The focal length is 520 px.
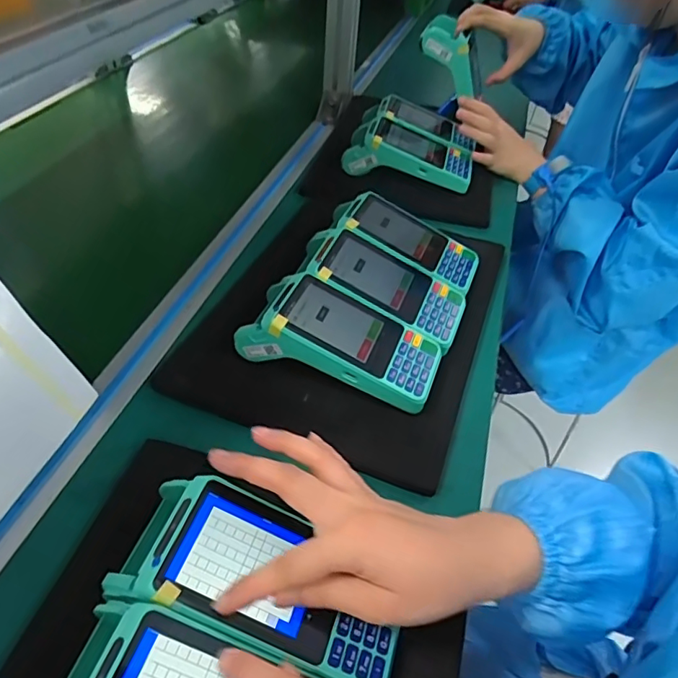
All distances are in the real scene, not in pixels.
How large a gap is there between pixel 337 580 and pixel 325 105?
760 millimetres

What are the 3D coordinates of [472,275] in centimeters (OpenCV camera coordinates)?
(13.9, -6.6, 54.4)

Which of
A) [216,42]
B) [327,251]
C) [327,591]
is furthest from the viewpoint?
[216,42]

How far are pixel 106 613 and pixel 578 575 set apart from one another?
262 millimetres

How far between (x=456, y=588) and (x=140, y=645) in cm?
16.2

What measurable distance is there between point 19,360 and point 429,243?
1.291 feet

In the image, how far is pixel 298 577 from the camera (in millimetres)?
274

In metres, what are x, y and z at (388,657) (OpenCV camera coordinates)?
(0.028, 0.180, 0.295)

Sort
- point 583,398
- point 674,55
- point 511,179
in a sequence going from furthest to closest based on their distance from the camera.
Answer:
point 583,398, point 511,179, point 674,55

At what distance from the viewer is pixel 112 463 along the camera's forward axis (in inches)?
15.57

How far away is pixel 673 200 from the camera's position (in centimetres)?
59.6

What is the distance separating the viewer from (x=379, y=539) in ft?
0.912

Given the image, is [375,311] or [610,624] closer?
[610,624]

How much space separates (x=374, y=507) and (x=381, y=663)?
0.086 meters

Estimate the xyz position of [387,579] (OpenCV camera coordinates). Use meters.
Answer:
(0.025, 0.125, 0.271)

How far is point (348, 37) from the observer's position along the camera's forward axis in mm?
783

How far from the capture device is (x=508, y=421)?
1387 mm

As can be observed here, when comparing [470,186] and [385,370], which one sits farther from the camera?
[470,186]

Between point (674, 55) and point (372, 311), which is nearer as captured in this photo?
point (372, 311)

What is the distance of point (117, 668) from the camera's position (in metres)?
0.249

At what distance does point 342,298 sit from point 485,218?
12.24 inches

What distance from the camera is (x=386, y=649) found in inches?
11.67

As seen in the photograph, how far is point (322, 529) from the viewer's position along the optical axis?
0.283 metres
